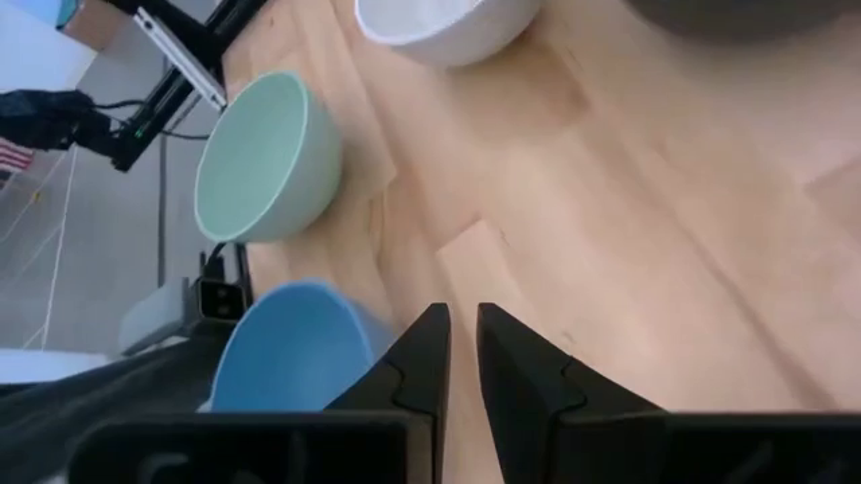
(1) Horizontal and vertical move so the jaws point at the blue bowl seen at <306, 343>? Reply in plain English.
Solution: The offset is 9.7 centimeters to the left and 11.7 centimeters down.
(2) How big is the sideways gap from the hand to the pale mint green bowl seen at <271, 166>, and which way? Reply in plain English.
Solution: About 16.0 centimeters to the left.
(3) Estimate the distance from the fingertips to the white bowl seen at <447, 32>. Reply in plain English.
Solution: Estimated at 20.8 centimeters.
